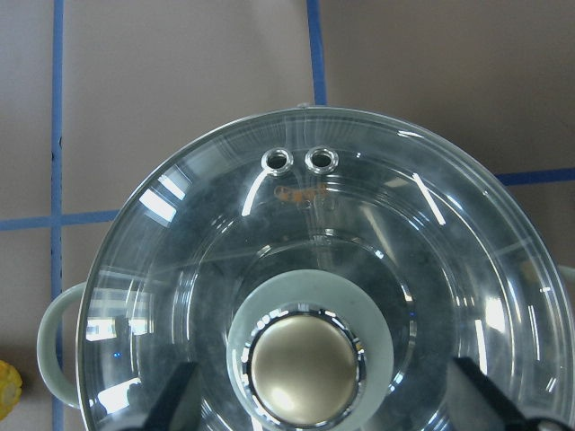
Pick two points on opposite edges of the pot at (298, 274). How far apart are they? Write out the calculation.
Physical span ≈ 22.3 cm
Opposite edges: (92, 268), (555, 268)
Span in pixels = 555 − 92 = 463 px
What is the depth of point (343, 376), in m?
0.14
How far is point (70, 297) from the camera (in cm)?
23.7
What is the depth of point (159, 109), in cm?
37.4
